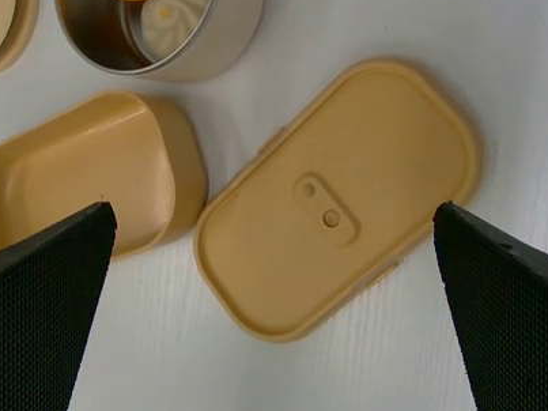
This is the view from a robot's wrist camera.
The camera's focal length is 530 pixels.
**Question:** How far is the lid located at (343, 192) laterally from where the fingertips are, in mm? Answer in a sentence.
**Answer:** Measured sideways from the fingers, the position of the lid located at (343, 192) is 38 millimeters to the right.

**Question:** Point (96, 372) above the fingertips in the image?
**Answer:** No.

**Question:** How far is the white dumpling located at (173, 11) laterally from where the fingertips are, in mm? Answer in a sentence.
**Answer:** Measured sideways from the fingers, the position of the white dumpling located at (173, 11) is 60 millimeters to the left.

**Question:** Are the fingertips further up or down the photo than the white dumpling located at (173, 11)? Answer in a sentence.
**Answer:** The fingertips are further down in the photo.

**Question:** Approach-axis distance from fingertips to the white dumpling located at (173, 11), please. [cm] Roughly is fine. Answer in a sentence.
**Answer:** Looking down the gripper's axis, the fingertips are behind the white dumpling located at (173, 11) by 18 centimeters.

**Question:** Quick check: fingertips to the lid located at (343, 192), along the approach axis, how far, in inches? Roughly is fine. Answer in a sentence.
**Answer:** To be level with the lid located at (343, 192), the gripper must still advance 4 inches.

